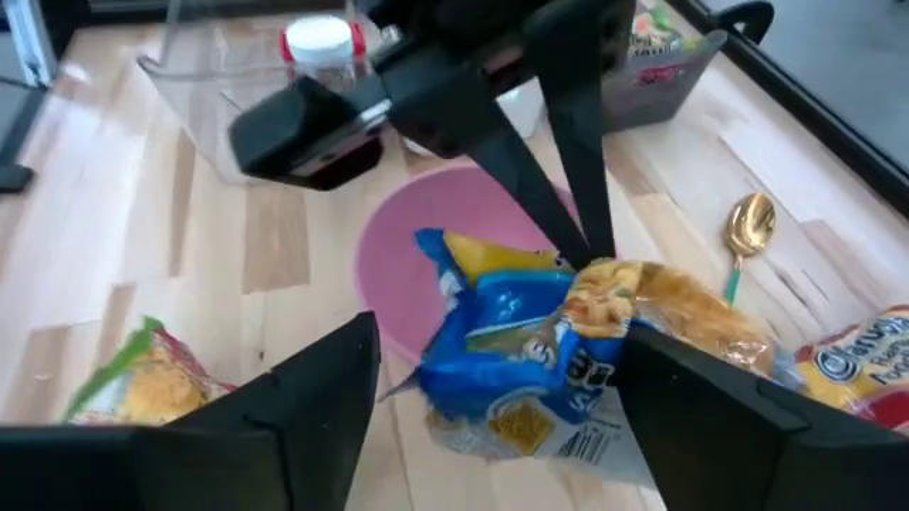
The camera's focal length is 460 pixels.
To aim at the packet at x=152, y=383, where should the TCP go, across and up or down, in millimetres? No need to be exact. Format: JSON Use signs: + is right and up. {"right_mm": -162, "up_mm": -84}
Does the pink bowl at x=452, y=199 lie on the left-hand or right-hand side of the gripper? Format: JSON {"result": "left"}
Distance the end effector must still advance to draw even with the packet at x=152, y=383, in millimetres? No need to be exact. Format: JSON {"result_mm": 97}
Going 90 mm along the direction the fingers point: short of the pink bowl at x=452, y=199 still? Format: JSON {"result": true}
